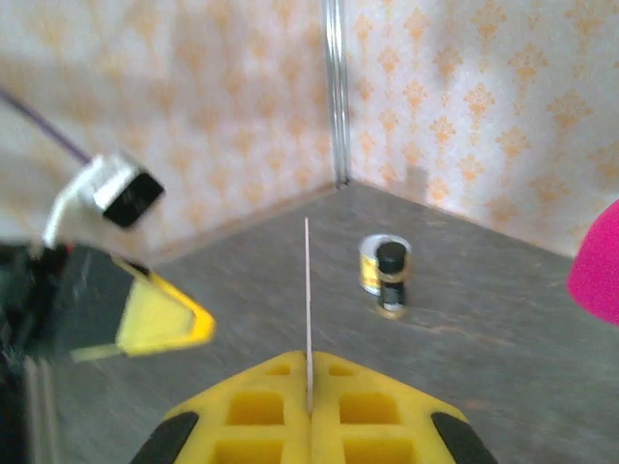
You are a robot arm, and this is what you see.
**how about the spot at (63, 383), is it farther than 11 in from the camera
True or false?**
true

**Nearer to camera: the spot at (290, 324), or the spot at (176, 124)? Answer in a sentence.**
Checking the spot at (290, 324) against the spot at (176, 124), the one with less depth is the spot at (290, 324).

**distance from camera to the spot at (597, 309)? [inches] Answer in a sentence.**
The spot at (597, 309) lies at roughly 11.9 in from the camera.

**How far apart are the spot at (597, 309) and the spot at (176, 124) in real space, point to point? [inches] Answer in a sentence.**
The vector from the spot at (597, 309) to the spot at (176, 124) has a length of 27.8 in.

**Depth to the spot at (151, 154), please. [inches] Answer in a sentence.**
The spot at (151, 154) has a depth from the camera of 28.3 in.

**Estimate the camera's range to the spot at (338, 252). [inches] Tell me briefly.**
The spot at (338, 252) sits 26.7 in from the camera.

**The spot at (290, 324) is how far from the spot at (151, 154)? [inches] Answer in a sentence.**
The segment joining the spot at (151, 154) and the spot at (290, 324) has a length of 17.1 in.

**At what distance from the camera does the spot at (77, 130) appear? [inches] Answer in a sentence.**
Seen from the camera, the spot at (77, 130) lies at a depth of 25.0 in.

